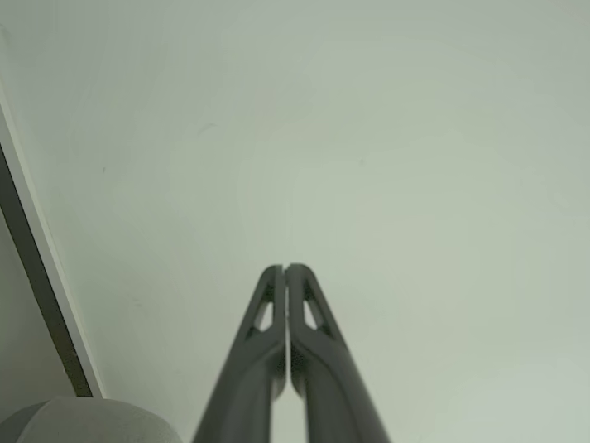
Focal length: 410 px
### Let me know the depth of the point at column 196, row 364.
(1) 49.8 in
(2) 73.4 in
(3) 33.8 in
3

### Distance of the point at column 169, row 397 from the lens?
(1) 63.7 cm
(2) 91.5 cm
2

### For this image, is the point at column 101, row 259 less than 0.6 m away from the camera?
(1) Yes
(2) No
2

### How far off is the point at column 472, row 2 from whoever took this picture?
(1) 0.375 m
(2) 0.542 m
2

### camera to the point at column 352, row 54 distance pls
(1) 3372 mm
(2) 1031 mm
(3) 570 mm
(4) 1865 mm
3

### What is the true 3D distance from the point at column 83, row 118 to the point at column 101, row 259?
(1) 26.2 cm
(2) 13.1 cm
1

